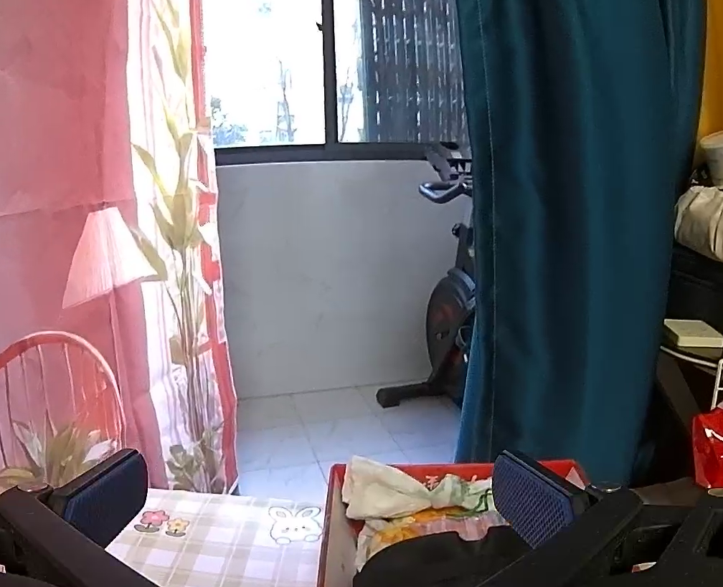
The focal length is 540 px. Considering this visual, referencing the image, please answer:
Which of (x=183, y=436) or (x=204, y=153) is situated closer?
(x=183, y=436)

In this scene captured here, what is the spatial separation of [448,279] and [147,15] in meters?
1.54

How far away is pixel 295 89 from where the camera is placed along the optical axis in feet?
7.24

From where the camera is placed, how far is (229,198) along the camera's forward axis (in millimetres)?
2118

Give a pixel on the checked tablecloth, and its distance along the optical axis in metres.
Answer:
[213, 549], 0.630 metres

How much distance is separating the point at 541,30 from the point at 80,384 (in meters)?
0.76

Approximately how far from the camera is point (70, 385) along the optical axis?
2.032ft

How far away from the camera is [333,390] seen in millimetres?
2350

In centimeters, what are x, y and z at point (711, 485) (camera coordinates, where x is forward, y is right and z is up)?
(54.3, 45.1, -23.2)

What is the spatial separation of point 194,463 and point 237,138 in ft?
5.06

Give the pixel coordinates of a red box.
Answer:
(337, 539)

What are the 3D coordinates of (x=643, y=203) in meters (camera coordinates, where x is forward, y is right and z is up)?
(0.614, 0.361, 0.118)

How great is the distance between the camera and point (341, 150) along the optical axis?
2.25m

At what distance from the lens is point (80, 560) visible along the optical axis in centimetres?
6.4

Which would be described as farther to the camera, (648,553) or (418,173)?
(418,173)

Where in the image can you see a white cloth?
(381, 481)

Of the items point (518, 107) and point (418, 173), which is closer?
point (518, 107)

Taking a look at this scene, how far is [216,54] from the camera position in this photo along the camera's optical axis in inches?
82.14

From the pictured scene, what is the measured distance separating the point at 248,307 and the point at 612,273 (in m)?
1.76

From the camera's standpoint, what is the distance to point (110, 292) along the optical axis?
2.403ft
